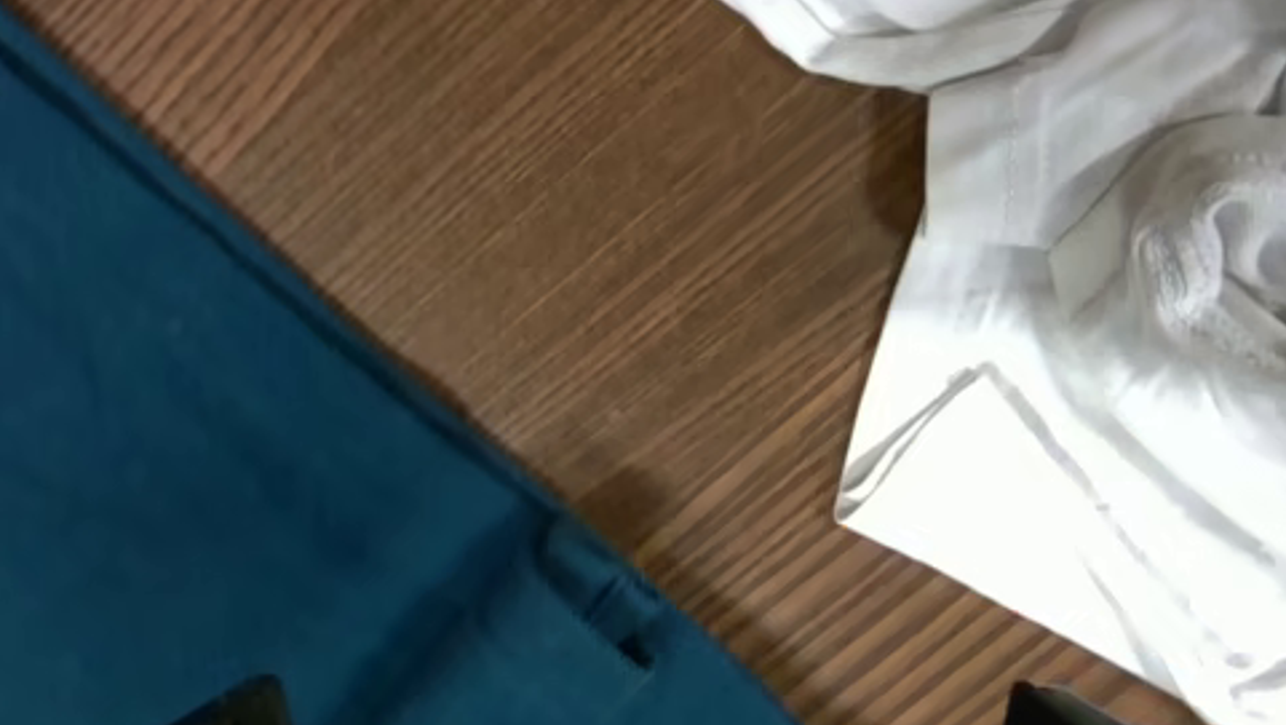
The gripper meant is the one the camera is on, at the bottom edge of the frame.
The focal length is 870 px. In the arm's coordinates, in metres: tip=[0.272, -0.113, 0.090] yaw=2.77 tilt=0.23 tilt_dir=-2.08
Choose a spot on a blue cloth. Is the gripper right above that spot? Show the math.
Blue cloth: pixel (161, 504)
Spot straight below the gripper: (655, 470)
Offset right in the image ≈ -0.112 m
Offset up in the image ≈ -0.008 m
Image right, in the arm's axes = (cos(yaw), sin(yaw)) = (cos(2.77), sin(2.77)) = (-0.932, 0.363)
Image up, in the arm's axes = (-sin(yaw), cos(yaw)) = (-0.363, -0.932)
Move = offset right · image right + offset up · image up = -0.112 · (-0.932, 0.363) + (-0.008) · (-0.363, -0.932) = (0.107, -0.033) m
Target = tip + move = (0.272, -0.113) + (0.107, -0.033) = (0.379, -0.146) m
Length of the move = √(0.107² + (-0.033)²) = 0.112 m
Lined up (within 0.02 m)? 0.112 ≥ 0.02, so no
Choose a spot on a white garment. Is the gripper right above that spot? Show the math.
White garment: pixel (1191, 445)
Spot straight below the gripper: (655, 470)
Offset right in the image ≈ 0.112 m
Offset up in the image ≈ 0.010 m
Image right, in the arm's axes = (cos(yaw), sin(yaw)) = (cos(2.77), sin(2.77)) = (-0.932, 0.363)
Image up, in the arm's axes = (-sin(yaw), cos(yaw)) = (-0.363, -0.932)
Move = offset right · image right + offset up · image up = 0.112 · (-0.932, 0.363) + 0.010 · (-0.363, -0.932) = (-0.108, 0.031) m
Target = tip + move = (0.272, -0.113) + (-0.108, 0.031) = (0.164, -0.082) m
Length of the move = √((-0.108)² + 0.031²) = 0.112 m
Lined up (within 0.02 m)? 0.112 ≥ 0.02, so no
